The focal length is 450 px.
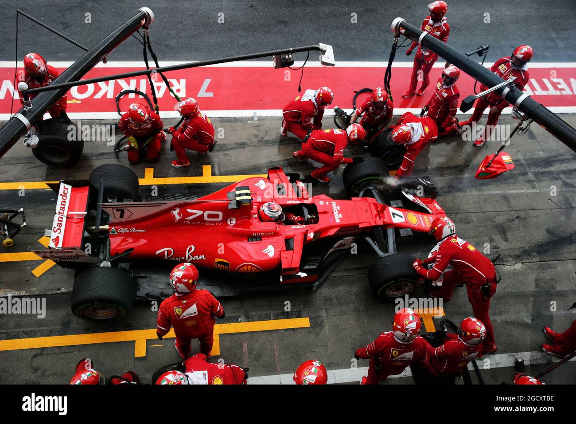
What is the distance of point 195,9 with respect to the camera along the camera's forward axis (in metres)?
11.5

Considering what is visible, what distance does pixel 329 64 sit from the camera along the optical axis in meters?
6.52

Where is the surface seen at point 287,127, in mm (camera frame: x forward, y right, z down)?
(8906, -13, -1656)

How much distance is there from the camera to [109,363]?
617 centimetres

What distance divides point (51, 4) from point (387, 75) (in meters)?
8.36

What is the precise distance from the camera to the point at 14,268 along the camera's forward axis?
22.7 ft

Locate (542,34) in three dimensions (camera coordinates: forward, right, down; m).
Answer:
(12.17, 6.81, -4.76)

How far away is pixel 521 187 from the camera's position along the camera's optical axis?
351 inches

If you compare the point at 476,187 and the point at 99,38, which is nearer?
the point at 476,187

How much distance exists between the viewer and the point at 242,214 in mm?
6680

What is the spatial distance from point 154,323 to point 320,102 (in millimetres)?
4791

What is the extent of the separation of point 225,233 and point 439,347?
328 cm

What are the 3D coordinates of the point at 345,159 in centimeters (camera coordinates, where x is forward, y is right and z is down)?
(793, 101, -92)

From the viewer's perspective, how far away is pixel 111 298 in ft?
19.2

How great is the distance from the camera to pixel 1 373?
5965 millimetres

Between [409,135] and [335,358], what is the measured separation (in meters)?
3.89

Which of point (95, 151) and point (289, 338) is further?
point (95, 151)

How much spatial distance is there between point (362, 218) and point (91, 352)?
14.2ft

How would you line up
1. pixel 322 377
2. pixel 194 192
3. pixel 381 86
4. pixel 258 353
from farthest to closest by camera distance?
pixel 381 86 > pixel 194 192 > pixel 258 353 > pixel 322 377

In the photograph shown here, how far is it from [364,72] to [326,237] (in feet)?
17.5

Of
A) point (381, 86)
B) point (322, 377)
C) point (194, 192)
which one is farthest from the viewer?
point (381, 86)

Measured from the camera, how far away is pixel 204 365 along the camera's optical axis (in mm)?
4969
